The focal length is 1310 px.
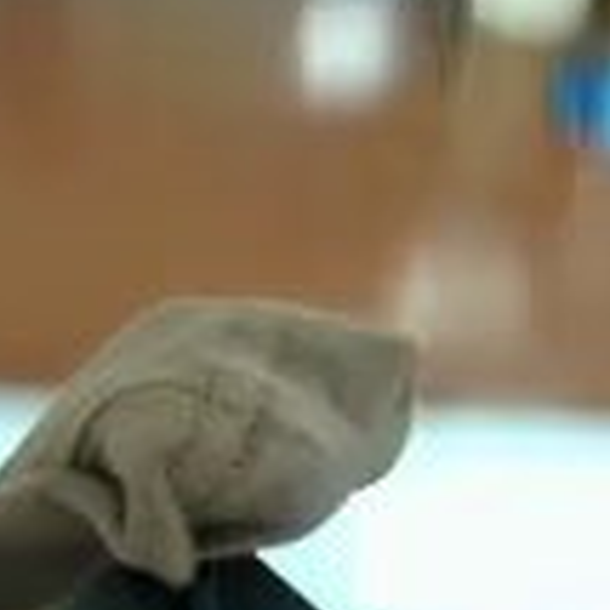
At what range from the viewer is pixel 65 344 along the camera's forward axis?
0.861 meters

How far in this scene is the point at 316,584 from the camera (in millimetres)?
790

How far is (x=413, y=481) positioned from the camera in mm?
849

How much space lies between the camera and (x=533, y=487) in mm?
854

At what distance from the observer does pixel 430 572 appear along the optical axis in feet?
2.635

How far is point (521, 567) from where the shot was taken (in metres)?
0.811

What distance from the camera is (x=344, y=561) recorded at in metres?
0.803
